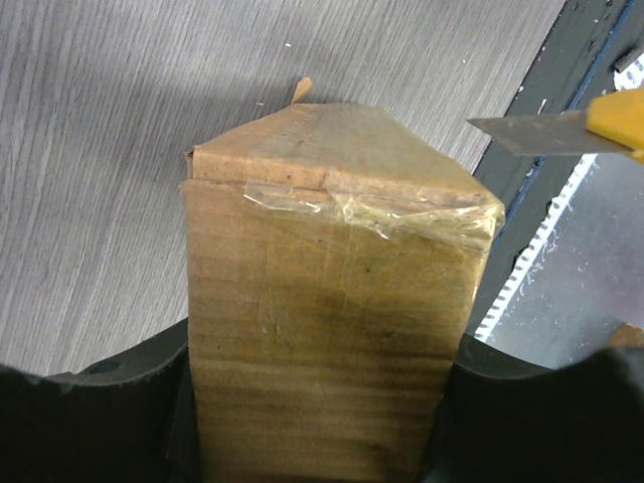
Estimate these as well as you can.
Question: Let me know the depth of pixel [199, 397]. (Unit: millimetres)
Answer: The depth is 79 mm.

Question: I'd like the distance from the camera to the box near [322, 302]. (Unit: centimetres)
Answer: Maybe 7.1 cm.

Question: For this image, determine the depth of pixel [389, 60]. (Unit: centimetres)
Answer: Looks like 24.1 cm.

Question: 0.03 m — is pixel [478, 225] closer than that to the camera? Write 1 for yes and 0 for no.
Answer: 0

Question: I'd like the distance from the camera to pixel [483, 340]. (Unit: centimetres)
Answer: That's 39.5 cm.

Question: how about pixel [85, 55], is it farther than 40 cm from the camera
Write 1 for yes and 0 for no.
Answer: 0

